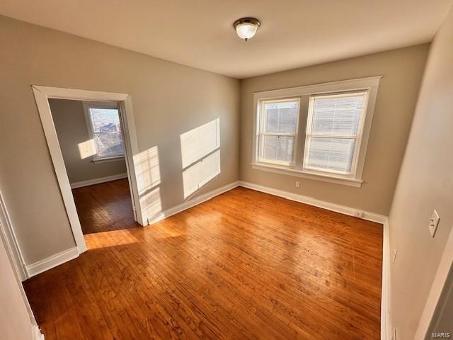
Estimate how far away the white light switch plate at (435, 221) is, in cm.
96.2
